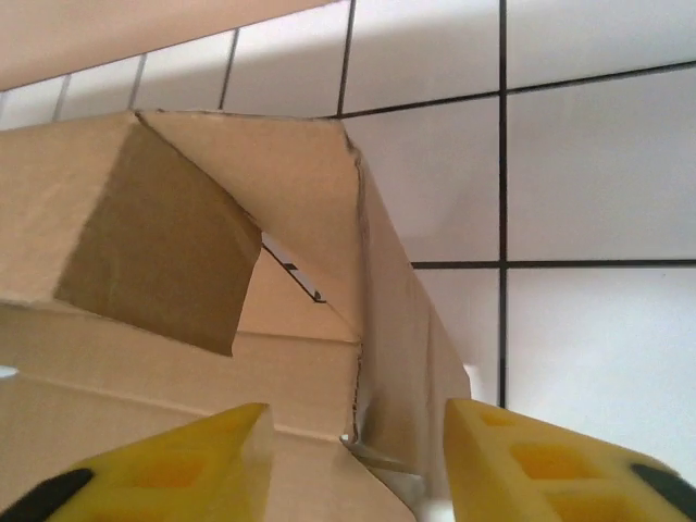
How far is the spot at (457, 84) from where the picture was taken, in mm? 249
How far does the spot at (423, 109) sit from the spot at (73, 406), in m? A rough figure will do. 0.30
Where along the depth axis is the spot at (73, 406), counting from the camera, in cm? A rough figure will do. 29
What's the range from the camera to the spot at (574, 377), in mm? 186
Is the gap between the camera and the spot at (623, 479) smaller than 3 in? Yes
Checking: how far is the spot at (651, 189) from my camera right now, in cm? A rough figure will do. 20
